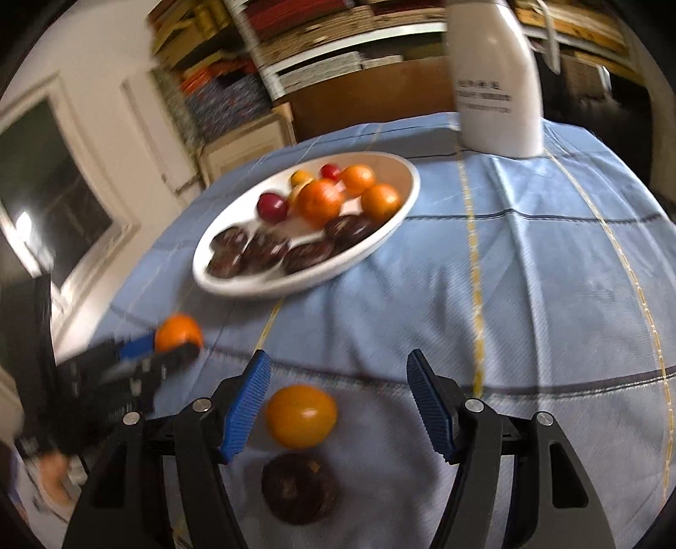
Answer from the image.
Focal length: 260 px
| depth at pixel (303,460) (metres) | 0.11 |
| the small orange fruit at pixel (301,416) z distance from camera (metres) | 0.11 |
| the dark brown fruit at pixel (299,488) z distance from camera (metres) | 0.10 |
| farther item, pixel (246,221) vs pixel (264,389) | pixel (246,221) |
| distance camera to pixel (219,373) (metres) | 0.19 |
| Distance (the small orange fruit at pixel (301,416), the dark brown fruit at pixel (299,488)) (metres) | 0.04 |
